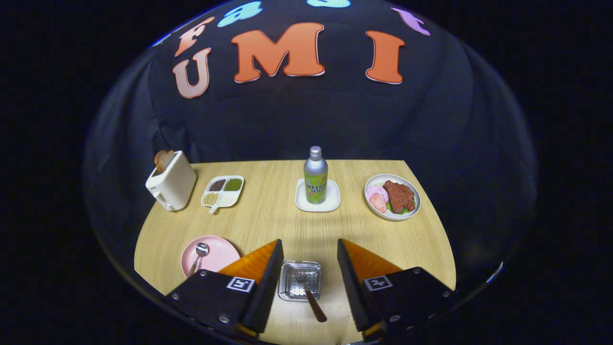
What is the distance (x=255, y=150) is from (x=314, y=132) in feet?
1.014

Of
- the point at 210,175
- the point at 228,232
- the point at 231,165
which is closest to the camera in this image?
the point at 228,232

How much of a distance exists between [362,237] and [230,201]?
43.0 centimetres

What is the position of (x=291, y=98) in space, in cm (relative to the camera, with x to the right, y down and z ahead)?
(-7.2, -34.5, 51.7)

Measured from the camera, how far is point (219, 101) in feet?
1.746

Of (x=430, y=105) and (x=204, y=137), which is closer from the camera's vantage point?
(x=430, y=105)

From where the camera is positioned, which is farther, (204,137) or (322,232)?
(204,137)

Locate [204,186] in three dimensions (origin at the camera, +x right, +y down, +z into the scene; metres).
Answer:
(-0.448, 0.038, 0.553)

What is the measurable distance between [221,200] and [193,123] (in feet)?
1.864

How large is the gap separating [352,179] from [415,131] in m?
0.384

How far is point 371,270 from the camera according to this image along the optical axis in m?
0.081

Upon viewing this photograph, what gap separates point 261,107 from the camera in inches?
21.82

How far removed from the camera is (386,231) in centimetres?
37.4

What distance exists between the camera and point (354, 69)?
393 mm

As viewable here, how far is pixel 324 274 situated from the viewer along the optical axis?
0.298 meters

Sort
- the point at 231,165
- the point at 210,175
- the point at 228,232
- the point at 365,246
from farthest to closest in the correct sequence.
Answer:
the point at 231,165 > the point at 210,175 > the point at 228,232 > the point at 365,246

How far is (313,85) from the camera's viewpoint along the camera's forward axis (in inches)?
18.39

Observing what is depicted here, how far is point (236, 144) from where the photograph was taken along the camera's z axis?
0.720 meters

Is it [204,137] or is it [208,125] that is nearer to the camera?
[208,125]

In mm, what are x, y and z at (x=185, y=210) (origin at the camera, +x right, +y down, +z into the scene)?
(-477, 137, 446)

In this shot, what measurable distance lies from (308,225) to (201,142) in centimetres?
81.1

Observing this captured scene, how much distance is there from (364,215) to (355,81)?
0.515 meters

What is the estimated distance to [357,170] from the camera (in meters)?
0.592
